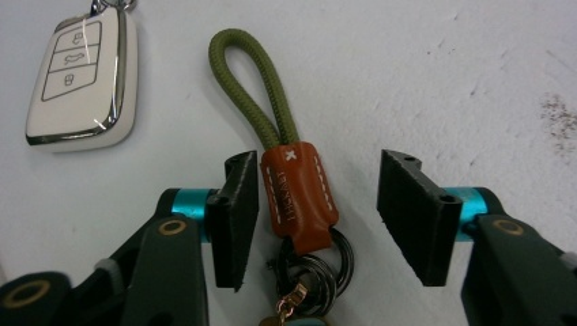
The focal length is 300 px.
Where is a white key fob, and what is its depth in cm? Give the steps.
Pixel: (80, 113)
Edge pixels: (39, 71), (136, 82)
Apparent size = √((136 − 39)² + (82 − 71)²) = 98 px
True size ≈ 3.9 cm
Depth = focal length × true size / apparent size = 300 × 3.9 / 98 = 11.9 cm
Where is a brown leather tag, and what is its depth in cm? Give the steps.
Pixel: (301, 204)
Edge pixels: (284, 145), (314, 250)
Apparent size = √((314 − 284)² + (250 − 145)²) = 109 px
True size ≈ 3.9 cm
Depth = focal length × true size / apparent size = 300 × 3.9 / 109 = 10.7 cm
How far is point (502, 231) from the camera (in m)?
0.063
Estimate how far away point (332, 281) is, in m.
0.103
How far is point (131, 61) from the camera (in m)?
0.129
